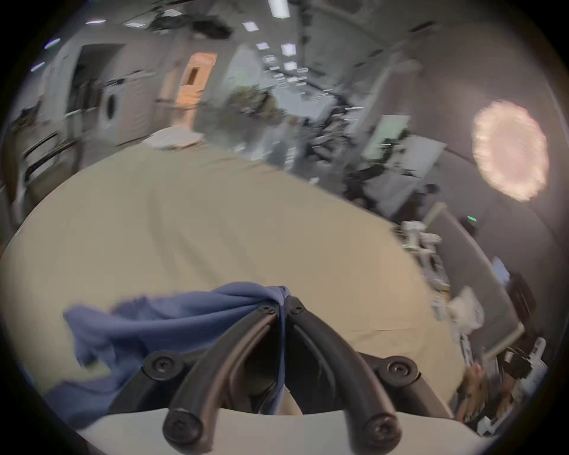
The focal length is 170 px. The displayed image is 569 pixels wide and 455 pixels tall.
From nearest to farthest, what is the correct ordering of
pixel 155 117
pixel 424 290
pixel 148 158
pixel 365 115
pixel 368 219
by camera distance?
1. pixel 148 158
2. pixel 424 290
3. pixel 368 219
4. pixel 155 117
5. pixel 365 115

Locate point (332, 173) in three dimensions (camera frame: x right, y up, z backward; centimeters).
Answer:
(110.6, 127.5, -370.6)

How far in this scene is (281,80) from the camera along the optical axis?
4.990 metres

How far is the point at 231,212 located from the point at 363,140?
6.126m

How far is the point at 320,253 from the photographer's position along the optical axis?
19.27 inches

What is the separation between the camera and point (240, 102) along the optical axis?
513.4cm

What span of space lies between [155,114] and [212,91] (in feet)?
9.259

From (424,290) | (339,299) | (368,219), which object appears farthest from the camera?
(368,219)

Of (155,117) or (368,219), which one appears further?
(155,117)

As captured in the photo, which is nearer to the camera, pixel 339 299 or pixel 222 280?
pixel 222 280

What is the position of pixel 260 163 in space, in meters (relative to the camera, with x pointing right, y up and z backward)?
(-0.128, 0.341, -0.845)

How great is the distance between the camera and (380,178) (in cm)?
339.3

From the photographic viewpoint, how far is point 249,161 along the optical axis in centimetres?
81.2

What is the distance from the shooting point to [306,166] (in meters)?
3.341

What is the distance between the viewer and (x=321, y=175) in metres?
3.188

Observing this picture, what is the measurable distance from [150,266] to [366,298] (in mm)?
534

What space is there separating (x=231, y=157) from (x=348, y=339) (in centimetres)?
85.0

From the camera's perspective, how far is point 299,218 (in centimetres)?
58.7

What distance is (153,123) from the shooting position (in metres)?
2.296

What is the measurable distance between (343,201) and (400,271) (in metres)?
0.513

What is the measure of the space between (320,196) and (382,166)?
2.216 metres

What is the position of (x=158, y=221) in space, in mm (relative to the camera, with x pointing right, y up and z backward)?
(-296, 16, -321)

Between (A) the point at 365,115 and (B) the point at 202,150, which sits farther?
(A) the point at 365,115
